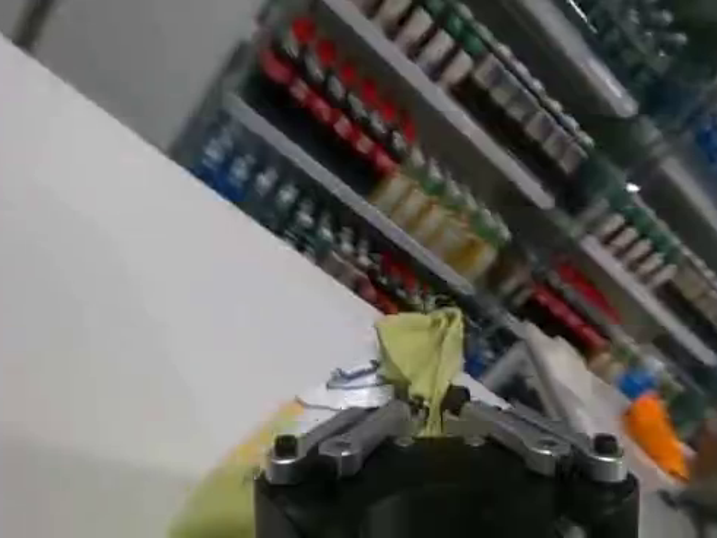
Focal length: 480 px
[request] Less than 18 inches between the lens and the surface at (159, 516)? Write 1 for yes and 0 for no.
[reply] 1
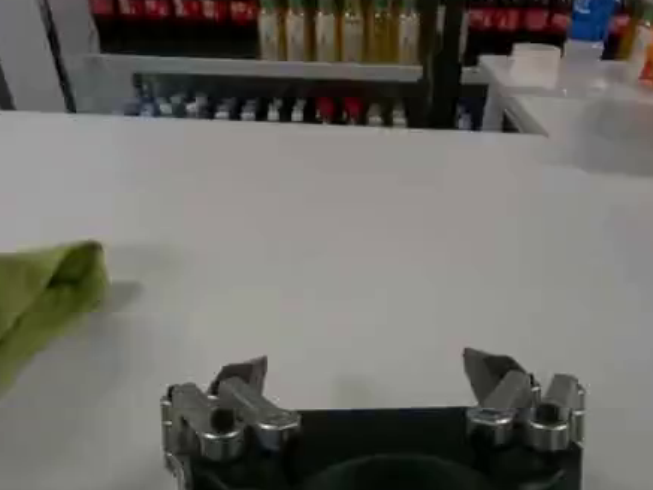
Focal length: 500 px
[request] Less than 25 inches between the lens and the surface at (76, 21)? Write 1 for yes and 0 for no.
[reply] 0
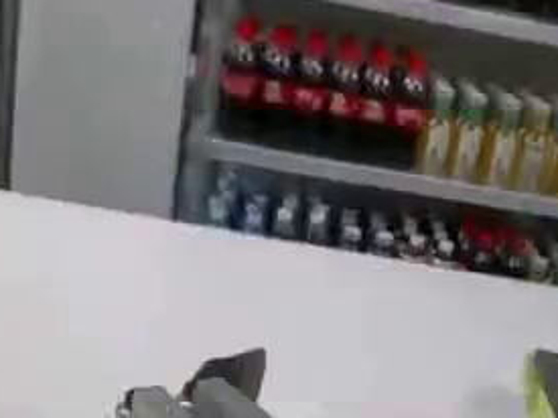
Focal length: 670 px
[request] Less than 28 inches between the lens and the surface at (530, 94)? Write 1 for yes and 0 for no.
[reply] 0
